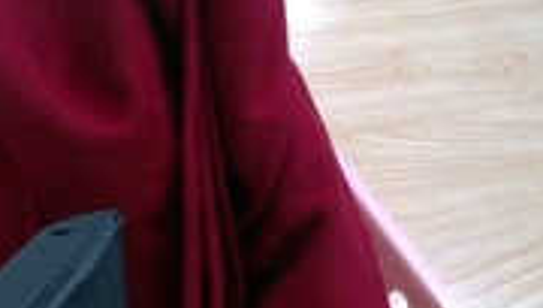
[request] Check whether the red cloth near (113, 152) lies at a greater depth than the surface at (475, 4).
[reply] No
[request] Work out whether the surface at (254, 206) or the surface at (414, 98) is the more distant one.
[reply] The surface at (414, 98)
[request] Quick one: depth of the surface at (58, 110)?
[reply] 0.106 m
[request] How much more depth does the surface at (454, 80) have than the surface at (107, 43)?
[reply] 0.338 m
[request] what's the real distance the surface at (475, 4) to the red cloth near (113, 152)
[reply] 0.497 m
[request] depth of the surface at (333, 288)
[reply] 0.137 m
